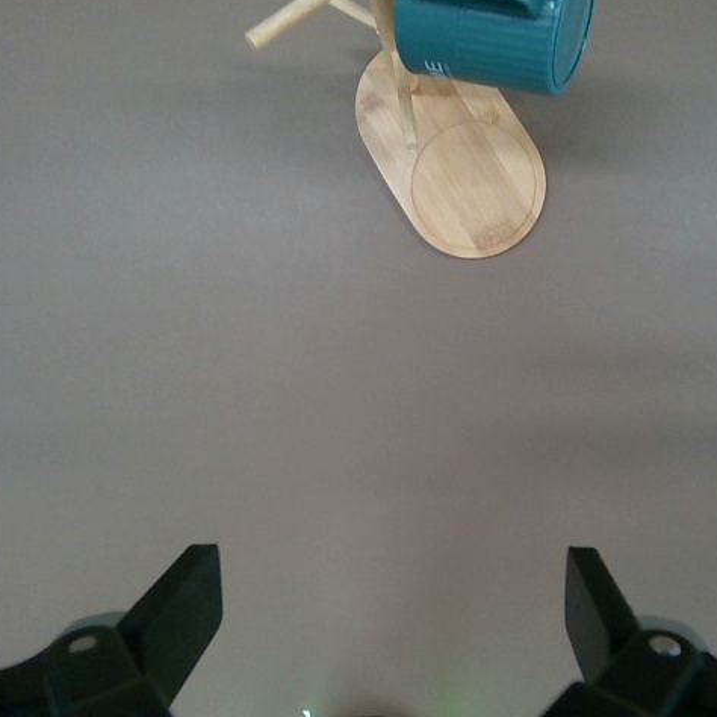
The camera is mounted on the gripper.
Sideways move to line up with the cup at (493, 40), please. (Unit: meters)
0.045m to the right

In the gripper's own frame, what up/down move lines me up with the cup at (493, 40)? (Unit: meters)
0.224m up

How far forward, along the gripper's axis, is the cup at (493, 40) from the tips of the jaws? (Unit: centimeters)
17.8cm

